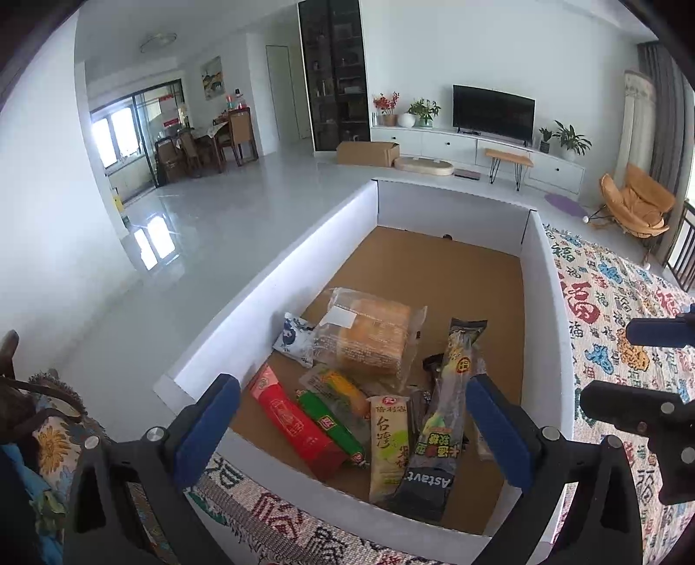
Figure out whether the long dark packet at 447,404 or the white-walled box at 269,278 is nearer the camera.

the long dark packet

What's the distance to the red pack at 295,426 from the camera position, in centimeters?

roughly 21.8cm

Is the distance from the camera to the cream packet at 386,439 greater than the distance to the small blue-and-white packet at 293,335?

no

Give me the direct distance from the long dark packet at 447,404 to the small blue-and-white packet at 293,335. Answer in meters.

roughly 0.174m

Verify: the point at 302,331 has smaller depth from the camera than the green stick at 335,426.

no

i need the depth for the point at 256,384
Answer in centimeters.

roughly 26.2cm

